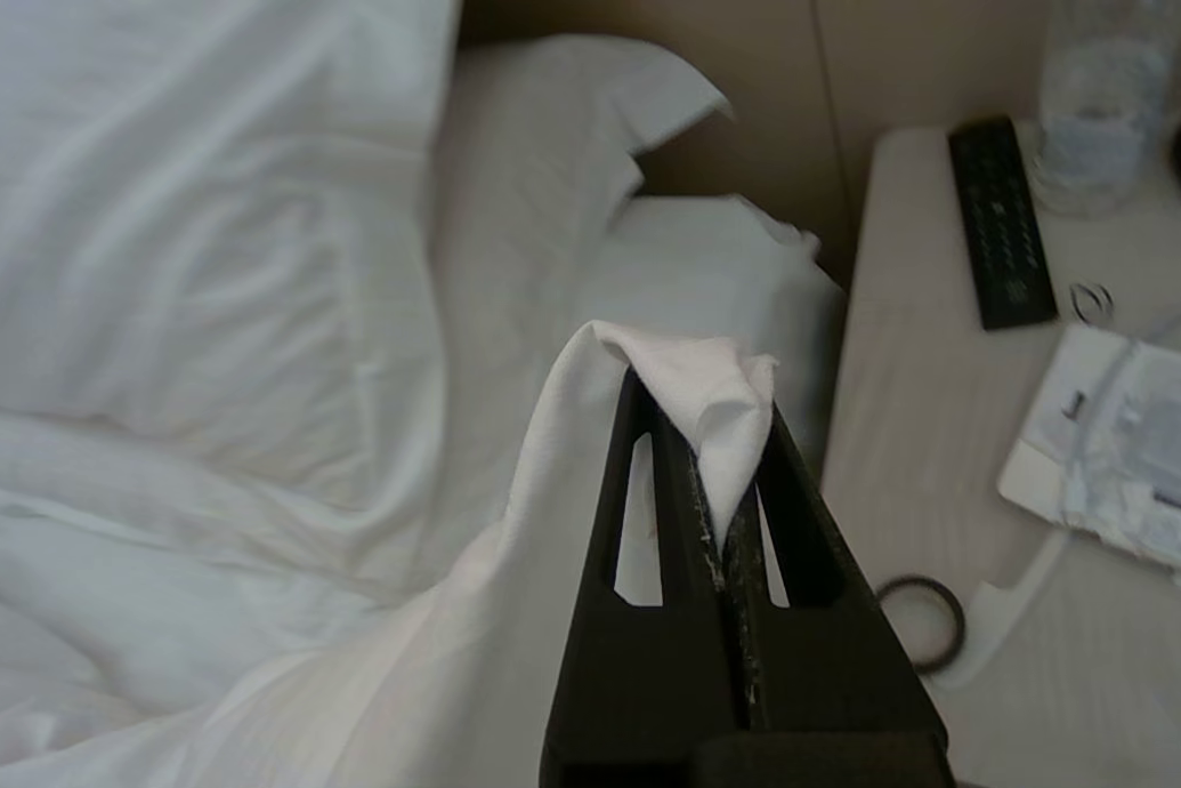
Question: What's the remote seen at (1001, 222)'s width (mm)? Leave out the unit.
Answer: 50

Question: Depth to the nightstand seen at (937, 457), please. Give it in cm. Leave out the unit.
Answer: 49.0

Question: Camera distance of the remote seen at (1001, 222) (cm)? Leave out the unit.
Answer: 54.1

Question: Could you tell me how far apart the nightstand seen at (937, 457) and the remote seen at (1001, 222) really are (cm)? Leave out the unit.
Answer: 19.2

